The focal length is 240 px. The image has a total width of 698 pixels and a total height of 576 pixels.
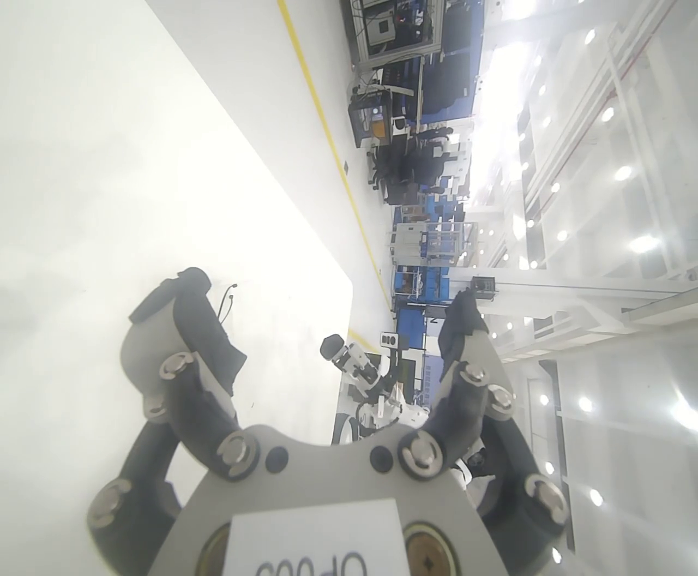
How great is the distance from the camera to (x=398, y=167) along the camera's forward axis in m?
3.711

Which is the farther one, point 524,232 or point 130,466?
point 524,232

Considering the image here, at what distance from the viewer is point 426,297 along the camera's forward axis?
5.910 m

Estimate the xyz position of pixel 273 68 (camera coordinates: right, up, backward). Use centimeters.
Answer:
(-37.0, 129.6, -144.6)

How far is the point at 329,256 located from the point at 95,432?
0.579 meters

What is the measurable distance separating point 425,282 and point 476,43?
13.717 feet

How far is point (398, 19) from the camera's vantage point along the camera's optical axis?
2.306 m

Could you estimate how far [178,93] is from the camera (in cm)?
27.0

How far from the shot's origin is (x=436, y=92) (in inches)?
106.00

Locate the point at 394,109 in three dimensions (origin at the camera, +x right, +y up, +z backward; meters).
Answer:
(0.670, 2.014, -2.766)

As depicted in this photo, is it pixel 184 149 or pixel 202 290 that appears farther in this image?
pixel 184 149

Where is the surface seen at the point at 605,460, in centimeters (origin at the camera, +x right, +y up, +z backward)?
(425.8, -274.5, -383.4)

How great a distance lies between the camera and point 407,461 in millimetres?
54

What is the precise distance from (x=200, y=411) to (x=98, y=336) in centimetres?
22.2

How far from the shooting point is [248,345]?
39.9 cm

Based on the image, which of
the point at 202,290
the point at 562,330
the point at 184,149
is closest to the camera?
the point at 202,290

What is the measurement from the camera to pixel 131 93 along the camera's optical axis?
0.744 feet

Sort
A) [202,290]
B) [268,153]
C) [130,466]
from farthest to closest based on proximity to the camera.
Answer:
[268,153] > [202,290] > [130,466]

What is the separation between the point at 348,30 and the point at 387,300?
183.48 inches

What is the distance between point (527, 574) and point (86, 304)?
297 mm

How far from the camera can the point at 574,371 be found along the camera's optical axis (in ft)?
15.389

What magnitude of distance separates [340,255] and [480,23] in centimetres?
255.9

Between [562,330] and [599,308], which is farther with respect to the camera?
[562,330]
